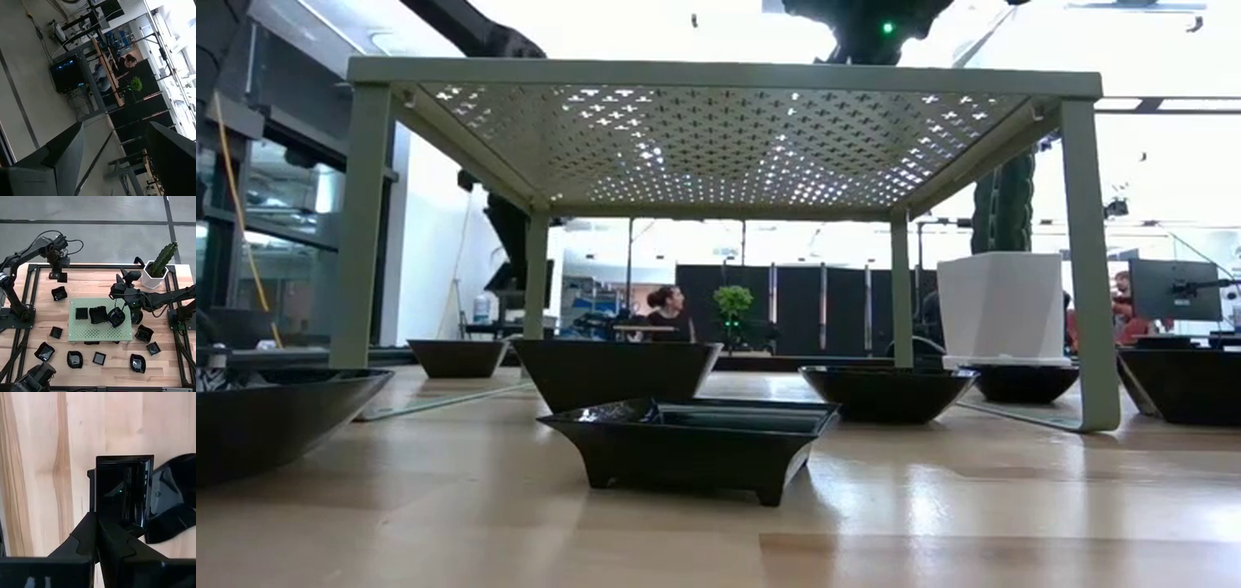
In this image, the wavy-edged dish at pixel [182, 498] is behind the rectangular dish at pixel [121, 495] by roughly 108 millimetres.
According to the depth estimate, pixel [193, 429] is 225 millimetres from the camera.
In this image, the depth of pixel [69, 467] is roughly 215 millimetres.
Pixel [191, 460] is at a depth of 213 millimetres.
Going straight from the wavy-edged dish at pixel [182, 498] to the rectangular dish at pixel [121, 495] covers 141 millimetres.
